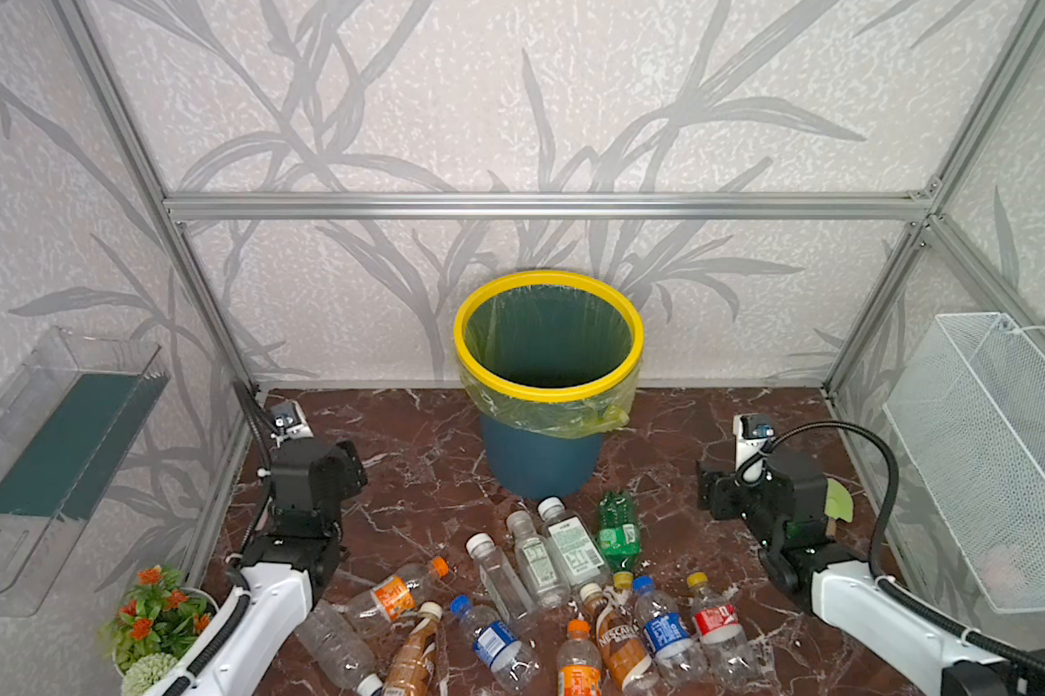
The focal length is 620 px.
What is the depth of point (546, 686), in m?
0.865
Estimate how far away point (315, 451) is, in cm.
65.8
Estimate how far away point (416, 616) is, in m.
0.918
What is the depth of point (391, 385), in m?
1.265
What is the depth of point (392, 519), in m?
1.045
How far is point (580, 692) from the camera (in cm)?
80.1
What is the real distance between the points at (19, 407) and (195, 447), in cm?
40.0
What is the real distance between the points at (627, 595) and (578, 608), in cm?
8.0
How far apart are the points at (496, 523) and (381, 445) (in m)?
0.277
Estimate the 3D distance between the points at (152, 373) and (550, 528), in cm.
59.8
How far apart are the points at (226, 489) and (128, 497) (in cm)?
19.5
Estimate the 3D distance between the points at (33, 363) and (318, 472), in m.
0.392
